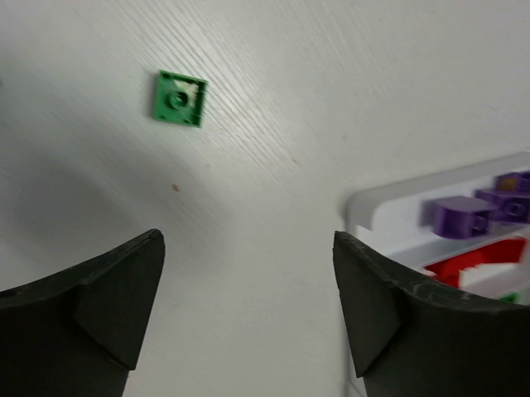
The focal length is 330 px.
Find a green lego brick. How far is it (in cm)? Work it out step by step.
Location: (179, 99)
Opposite edges: (156, 94), (204, 102)
Span in pixels = √((204 − 156)² + (102 − 94)²) = 49 px
Physical span ≈ 3.2 cm
Depth = focal length × physical span / span in pixels = 330 × 3.2 / 49 = 21.6 cm
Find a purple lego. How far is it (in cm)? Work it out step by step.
Location: (462, 217)
Opposite edges: (434, 217), (491, 217)
Span in pixels = 491 − 434 = 57 px
Physical span ≈ 5.6 cm
Depth = focal length × physical span / span in pixels = 330 × 5.6 / 57 = 32.4 cm
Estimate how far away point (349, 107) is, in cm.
28.4
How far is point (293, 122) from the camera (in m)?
0.271
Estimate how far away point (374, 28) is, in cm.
27.2
